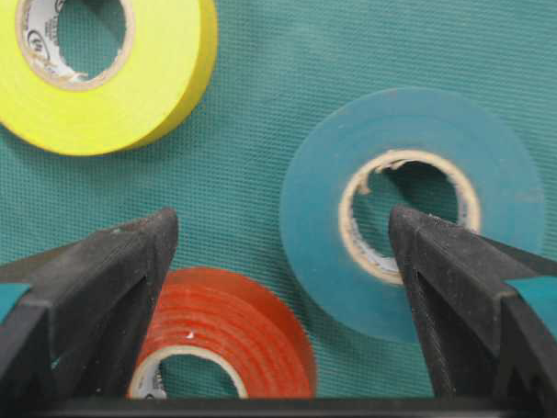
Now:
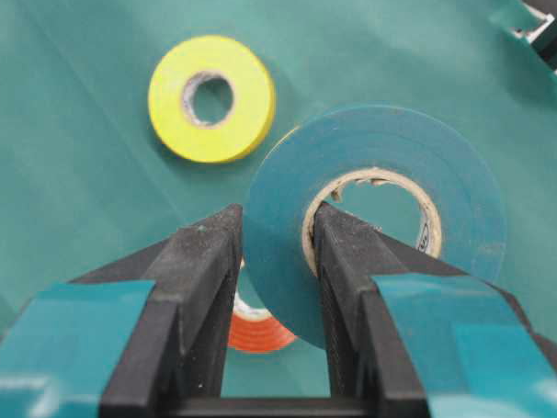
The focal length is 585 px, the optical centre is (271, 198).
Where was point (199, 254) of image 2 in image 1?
on the gripper
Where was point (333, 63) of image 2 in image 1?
out of view
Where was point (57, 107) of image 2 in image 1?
out of view
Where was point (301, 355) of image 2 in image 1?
out of view
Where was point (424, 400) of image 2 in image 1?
on the gripper
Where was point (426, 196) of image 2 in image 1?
moved
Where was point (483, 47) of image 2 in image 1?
out of view
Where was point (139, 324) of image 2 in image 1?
on the gripper
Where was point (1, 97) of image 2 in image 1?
out of view
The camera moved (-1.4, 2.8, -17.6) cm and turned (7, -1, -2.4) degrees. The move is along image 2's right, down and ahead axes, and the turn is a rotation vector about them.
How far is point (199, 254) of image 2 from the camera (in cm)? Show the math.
Same point in image 1: it moves with the camera, so can't triangulate
Depth by eye ≈ 11.9 cm
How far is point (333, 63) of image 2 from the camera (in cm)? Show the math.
Same point in image 1: out of view, so can't triangulate
Depth by eye ≈ 35.3 cm
